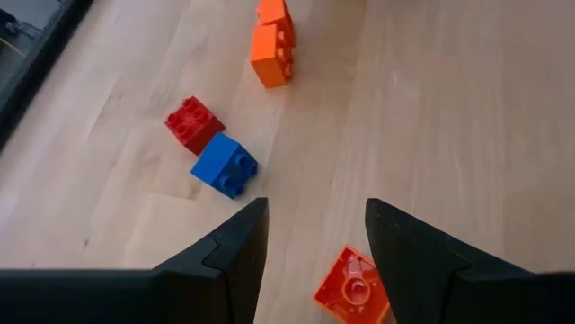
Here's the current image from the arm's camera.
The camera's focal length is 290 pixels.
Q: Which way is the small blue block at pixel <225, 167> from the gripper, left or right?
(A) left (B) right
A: A
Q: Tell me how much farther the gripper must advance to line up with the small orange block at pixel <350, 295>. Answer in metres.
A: 0.011 m
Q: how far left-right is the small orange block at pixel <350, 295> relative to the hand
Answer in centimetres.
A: right 1.9 cm
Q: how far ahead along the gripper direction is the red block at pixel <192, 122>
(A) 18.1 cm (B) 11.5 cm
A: B
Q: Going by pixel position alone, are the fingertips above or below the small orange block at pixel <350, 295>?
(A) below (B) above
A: B
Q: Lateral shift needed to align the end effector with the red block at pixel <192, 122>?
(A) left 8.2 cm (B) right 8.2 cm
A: A
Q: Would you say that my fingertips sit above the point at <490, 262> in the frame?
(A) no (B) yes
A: B
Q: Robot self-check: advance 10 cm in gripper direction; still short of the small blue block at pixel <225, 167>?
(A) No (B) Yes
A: A
